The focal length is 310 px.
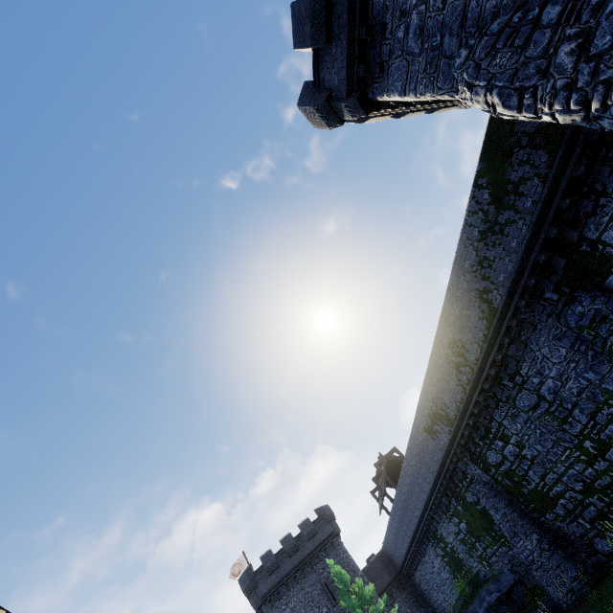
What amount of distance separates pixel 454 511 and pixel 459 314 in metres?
16.4

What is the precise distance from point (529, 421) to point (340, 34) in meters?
18.0

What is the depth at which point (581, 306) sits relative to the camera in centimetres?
1049

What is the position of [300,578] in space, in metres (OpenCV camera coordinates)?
(-0.65, 28.42, 31.97)

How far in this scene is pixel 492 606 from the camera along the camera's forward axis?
16.3m

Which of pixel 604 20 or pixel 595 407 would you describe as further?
pixel 595 407

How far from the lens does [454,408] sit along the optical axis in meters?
17.4

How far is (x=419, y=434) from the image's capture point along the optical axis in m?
21.0

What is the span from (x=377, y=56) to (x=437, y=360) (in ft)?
46.3

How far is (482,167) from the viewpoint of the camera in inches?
451

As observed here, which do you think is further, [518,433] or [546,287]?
[518,433]

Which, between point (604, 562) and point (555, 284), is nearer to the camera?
point (555, 284)

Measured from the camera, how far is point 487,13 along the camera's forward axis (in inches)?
300

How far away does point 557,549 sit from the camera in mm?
15109

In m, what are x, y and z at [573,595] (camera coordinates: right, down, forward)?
(12.25, 13.26, 14.08)

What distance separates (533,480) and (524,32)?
1842 centimetres

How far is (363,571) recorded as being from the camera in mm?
34062

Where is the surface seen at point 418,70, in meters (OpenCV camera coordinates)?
(3.46, -7.31, 9.49)

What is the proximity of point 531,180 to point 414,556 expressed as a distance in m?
34.4

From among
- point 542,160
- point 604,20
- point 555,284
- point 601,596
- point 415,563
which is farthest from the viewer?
point 415,563

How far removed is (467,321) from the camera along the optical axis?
14477 millimetres

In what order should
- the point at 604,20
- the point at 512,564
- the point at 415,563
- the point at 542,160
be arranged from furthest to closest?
the point at 415,563 > the point at 512,564 > the point at 542,160 > the point at 604,20

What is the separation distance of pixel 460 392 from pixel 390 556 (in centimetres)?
2921
